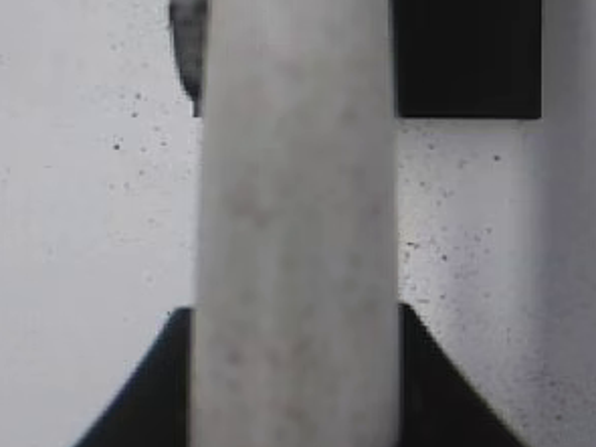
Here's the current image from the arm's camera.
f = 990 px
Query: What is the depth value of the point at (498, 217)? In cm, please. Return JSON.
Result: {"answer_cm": 22.4}
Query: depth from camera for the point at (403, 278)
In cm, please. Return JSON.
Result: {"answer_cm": 22.9}
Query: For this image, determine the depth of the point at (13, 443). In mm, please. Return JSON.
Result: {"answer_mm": 248}
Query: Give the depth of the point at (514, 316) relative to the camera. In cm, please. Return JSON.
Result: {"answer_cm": 22.6}
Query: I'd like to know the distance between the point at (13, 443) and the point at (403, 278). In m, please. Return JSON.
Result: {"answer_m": 0.105}
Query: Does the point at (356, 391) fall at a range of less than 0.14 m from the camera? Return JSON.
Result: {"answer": true}
